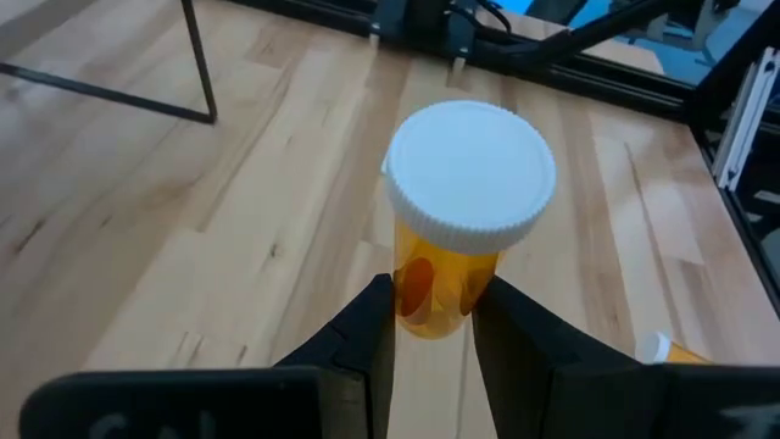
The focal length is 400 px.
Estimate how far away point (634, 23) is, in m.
0.42
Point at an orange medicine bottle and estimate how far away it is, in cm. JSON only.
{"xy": [434, 283], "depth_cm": 7.7}
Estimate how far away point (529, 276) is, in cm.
31.4
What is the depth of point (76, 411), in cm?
3.7
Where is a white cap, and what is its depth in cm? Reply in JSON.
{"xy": [471, 170], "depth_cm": 5.9}
